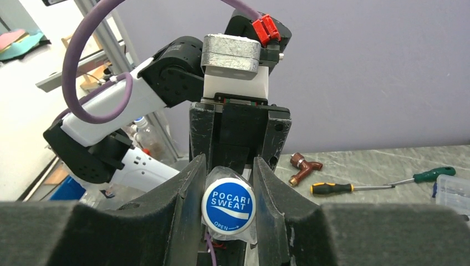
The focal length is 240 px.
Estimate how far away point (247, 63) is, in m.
0.172
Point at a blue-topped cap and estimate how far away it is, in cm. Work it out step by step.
Pixel: (229, 201)
Endpoints: (228, 178), (228, 234)
Apparent size = 234 - 178 = 56 px
True size ≈ 2.9 cm
Distance from the camera = focal length × true size / apparent size = 240 × 2.9 / 56 = 12.4 cm
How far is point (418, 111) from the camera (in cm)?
61.9
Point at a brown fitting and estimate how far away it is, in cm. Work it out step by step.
Pixel: (307, 166)
Endpoints: (293, 154), (307, 175)
Apparent size = √((307 - 293)² + (175 - 154)²) = 25 px
True size ≈ 7.2 cm
Distance from the camera = focal length × true size / apparent size = 240 × 7.2 / 25 = 69.1 cm
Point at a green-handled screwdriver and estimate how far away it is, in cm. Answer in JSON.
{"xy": [428, 177], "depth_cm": 56.5}
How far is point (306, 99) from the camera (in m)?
0.644
